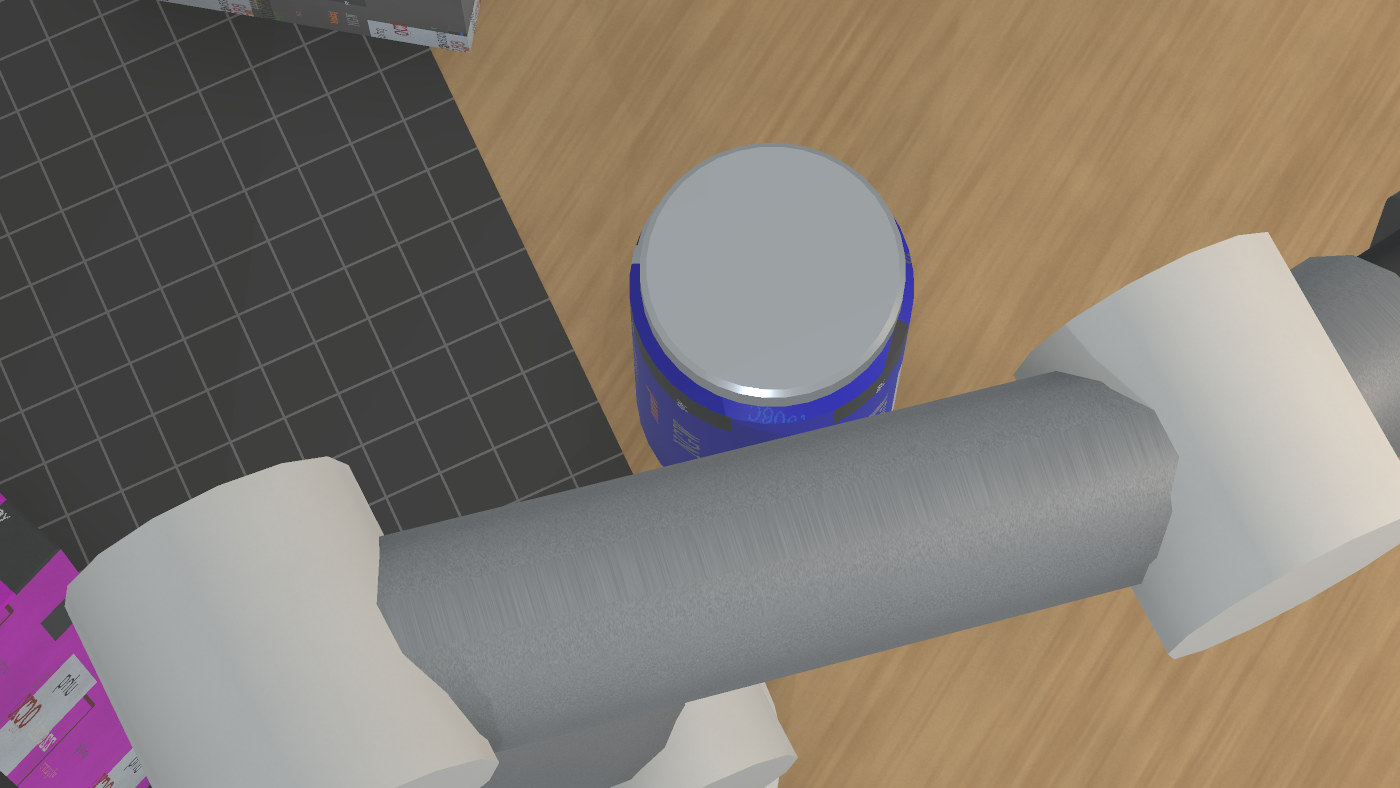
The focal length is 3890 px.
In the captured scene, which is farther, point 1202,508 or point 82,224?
point 82,224

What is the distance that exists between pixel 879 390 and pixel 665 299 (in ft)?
0.26

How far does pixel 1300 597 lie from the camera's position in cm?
101.2

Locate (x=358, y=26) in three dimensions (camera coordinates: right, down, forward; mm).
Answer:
(-119, -128, 1358)

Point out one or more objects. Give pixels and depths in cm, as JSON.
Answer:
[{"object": "jar", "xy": [766, 302], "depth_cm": 118.3}]

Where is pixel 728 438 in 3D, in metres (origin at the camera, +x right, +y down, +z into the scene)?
(0.009, 0.014, 1.221)

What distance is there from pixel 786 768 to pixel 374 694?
0.30 meters

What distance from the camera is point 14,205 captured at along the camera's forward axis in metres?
1.35

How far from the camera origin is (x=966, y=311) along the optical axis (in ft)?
4.40

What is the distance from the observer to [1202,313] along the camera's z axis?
0.97 m

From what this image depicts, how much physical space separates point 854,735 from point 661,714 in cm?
19.7

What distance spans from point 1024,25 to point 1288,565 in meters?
0.45

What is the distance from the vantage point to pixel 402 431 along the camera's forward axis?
1331 millimetres

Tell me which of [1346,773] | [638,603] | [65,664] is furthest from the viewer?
[1346,773]

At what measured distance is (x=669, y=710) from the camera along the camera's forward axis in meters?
1.12

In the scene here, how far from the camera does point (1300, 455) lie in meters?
0.96

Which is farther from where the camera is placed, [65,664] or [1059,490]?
[65,664]

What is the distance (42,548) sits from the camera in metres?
1.02
